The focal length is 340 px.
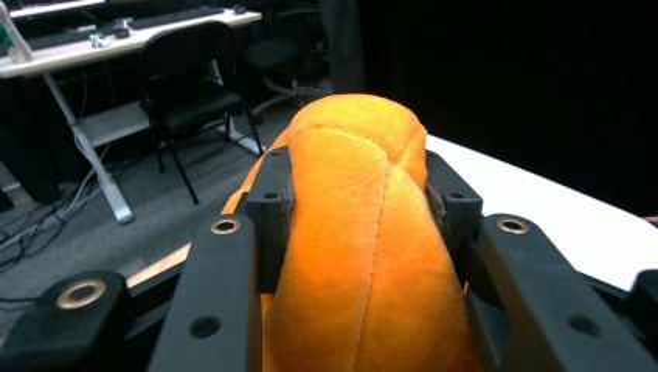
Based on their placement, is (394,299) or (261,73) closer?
(394,299)

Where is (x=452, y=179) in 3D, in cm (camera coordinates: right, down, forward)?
(3.4, -0.2, 9.4)

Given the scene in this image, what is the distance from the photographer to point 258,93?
2370 millimetres

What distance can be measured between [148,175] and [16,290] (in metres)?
0.785

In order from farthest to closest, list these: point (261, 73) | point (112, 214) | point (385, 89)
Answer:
1. point (261, 73)
2. point (112, 214)
3. point (385, 89)

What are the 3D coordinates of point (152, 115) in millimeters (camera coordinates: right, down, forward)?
(-795, -320, 1511)

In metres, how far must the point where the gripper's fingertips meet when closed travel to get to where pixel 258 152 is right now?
1.903

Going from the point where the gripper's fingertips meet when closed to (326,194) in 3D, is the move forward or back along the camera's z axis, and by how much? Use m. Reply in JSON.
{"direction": "back", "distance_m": 0.023}

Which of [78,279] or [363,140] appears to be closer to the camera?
[78,279]

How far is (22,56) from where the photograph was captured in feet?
4.085

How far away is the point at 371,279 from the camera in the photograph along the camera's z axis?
0.253ft

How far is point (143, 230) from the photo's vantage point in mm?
1557

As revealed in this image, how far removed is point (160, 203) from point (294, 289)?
1842mm

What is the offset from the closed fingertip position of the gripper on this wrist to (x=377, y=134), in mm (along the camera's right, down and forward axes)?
(9, -10, -14)

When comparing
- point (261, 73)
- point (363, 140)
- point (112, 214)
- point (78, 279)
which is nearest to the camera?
point (78, 279)

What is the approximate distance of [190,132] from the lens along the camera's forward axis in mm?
2226

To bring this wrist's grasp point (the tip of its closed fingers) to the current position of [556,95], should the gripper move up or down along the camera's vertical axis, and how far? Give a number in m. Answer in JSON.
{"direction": "up", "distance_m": 0.241}

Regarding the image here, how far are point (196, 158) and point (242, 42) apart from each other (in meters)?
0.912

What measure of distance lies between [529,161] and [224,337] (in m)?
1.183

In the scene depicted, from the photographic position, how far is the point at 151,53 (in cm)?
131.6

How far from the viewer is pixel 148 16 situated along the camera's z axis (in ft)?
5.761

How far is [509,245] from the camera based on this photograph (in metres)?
0.070

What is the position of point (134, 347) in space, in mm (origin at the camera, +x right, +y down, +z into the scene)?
(-37, 31, 64)

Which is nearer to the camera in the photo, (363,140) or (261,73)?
(363,140)

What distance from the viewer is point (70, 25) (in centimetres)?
156.9

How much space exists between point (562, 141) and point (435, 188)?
105.3cm

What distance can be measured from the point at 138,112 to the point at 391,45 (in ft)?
4.491
